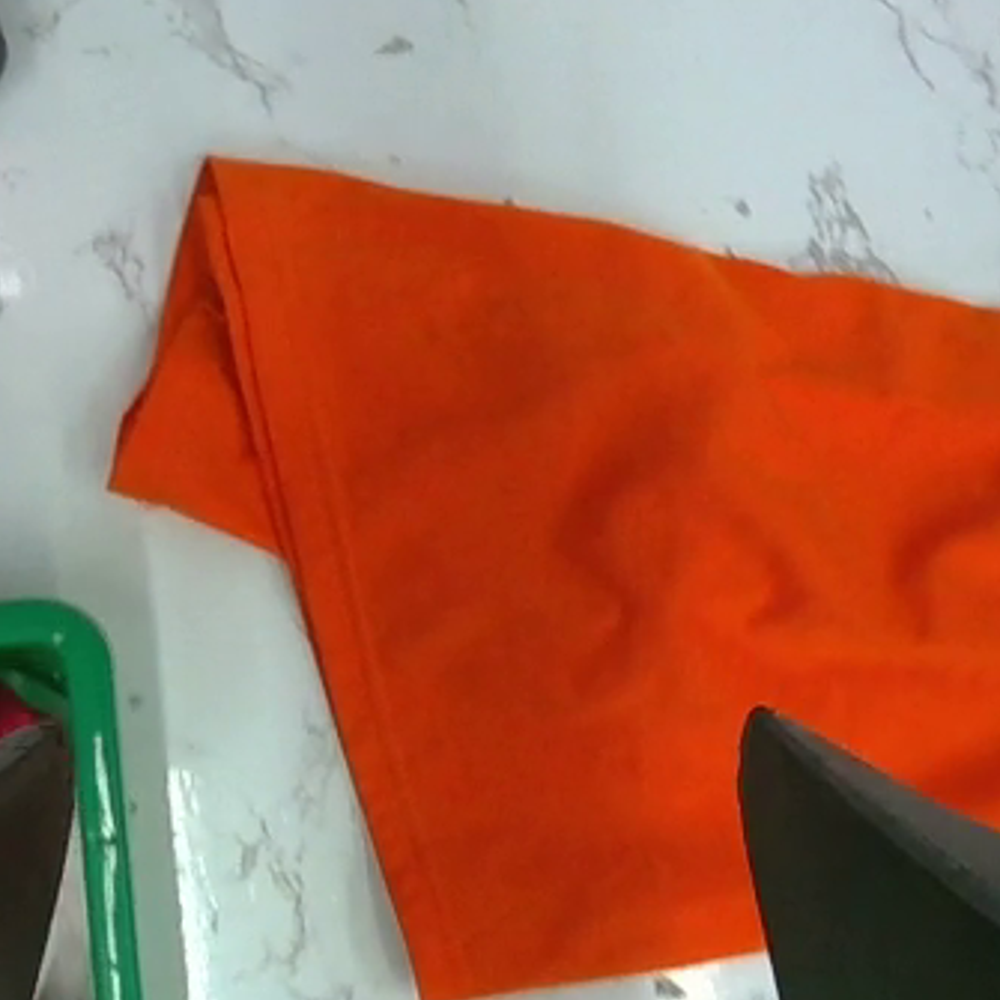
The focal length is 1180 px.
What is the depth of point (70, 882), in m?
0.327
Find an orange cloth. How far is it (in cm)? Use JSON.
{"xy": [598, 491], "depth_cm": 36.4}
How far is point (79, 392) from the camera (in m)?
0.362
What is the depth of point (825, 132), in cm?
39.3
